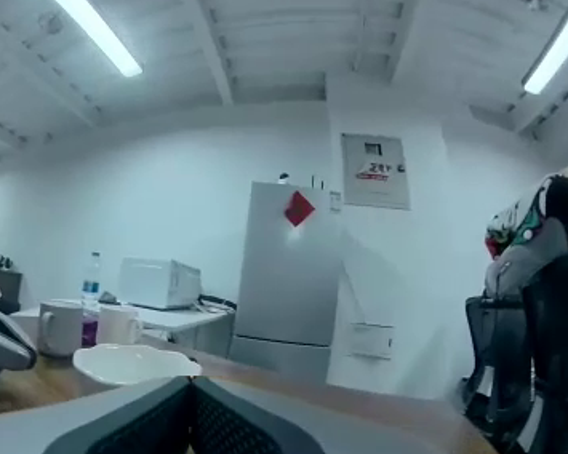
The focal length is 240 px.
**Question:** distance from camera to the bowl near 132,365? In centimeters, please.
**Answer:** 16.7 cm

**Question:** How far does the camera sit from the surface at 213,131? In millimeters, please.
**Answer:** 2136 mm

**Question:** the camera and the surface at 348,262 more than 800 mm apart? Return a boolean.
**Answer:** true

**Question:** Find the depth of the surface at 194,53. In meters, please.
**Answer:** 1.829 m

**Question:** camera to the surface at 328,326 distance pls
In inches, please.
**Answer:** 46.4 in

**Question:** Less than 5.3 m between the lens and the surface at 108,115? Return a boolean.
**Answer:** true

